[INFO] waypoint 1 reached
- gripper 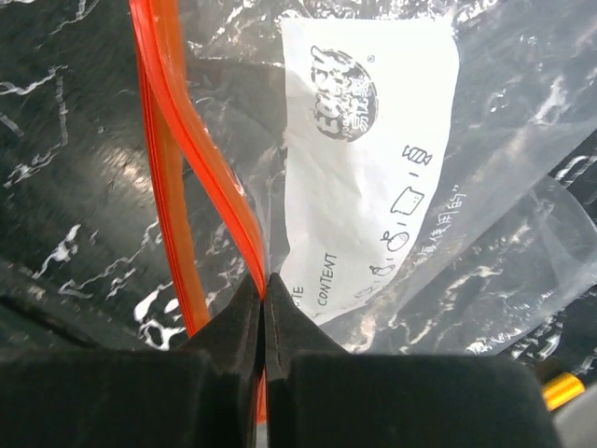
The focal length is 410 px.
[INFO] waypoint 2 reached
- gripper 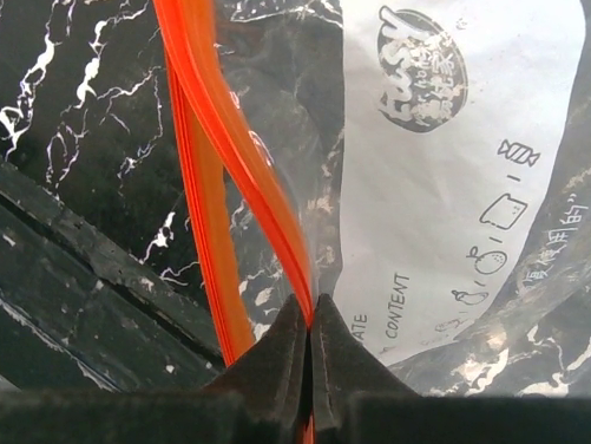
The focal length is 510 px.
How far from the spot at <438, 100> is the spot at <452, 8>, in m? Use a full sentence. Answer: As the crow flies, the spot at <452, 8> to the spot at <438, 100> is 0.047 m.
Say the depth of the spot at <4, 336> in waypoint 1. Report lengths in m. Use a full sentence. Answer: Relative to the camera, the spot at <4, 336> in waypoint 1 sits at a depth of 0.252 m.
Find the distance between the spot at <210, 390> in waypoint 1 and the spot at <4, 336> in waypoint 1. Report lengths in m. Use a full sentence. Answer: Measured point to point, the spot at <210, 390> in waypoint 1 and the spot at <4, 336> in waypoint 1 are 0.289 m apart.
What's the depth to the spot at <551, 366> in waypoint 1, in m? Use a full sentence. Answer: The distance between the lens and the spot at <551, 366> in waypoint 1 is 0.389 m.
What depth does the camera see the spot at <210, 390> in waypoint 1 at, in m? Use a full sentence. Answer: The range from the camera to the spot at <210, 390> in waypoint 1 is 0.040 m.
